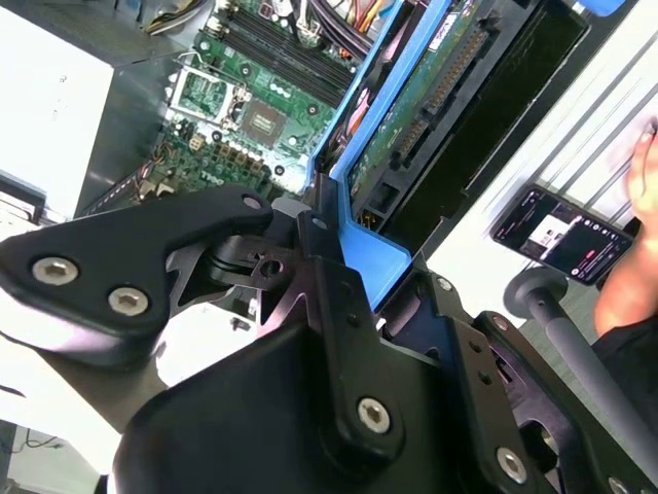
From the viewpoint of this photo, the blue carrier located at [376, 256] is 5 in away.
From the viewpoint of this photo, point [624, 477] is 3 in away.
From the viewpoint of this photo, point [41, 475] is 77 in away.
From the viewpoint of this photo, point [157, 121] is 16 in away.
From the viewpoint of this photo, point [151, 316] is 3 in away.
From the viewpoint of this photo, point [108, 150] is 13 in away.
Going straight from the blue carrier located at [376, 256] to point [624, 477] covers 3 in.
